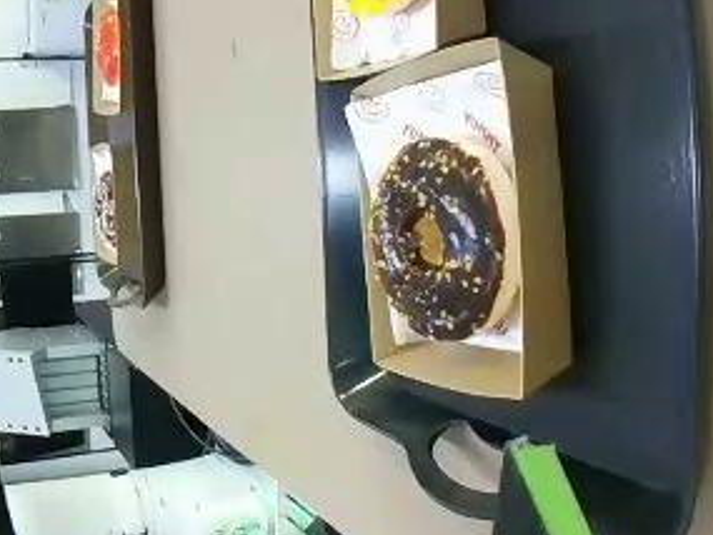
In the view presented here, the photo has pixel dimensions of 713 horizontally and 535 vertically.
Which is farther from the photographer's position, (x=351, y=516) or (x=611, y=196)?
(x=351, y=516)

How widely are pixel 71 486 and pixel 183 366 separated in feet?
0.962

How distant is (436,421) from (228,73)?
1.281 feet

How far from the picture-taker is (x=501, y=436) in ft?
1.399

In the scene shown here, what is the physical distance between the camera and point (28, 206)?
4350mm

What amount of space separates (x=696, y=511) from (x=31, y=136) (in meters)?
4.447

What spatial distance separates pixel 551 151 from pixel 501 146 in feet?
0.073

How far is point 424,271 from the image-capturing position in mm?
416

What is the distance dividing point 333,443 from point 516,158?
0.314 metres

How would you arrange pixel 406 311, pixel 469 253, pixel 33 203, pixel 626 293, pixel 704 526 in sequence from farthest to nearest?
pixel 33 203 > pixel 406 311 > pixel 469 253 > pixel 626 293 > pixel 704 526

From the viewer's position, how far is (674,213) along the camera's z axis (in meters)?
0.321

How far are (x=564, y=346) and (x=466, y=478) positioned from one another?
4.01 inches

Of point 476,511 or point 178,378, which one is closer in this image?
point 476,511

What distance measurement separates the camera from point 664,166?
12.76 inches

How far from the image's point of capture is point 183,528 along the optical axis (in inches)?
43.91

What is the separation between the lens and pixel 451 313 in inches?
15.99

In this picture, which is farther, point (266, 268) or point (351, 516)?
point (266, 268)

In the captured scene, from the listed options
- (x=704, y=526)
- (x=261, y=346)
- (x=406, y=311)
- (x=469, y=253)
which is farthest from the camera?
(x=261, y=346)

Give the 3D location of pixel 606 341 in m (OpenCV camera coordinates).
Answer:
(0.102, 0.030, 0.360)

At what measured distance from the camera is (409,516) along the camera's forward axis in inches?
20.80

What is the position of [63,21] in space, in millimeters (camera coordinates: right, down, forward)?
(-1461, -1246, 4300)

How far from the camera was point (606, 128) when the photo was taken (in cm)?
35.0

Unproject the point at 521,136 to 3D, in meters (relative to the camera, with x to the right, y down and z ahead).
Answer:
(0.068, -0.052, 0.362)
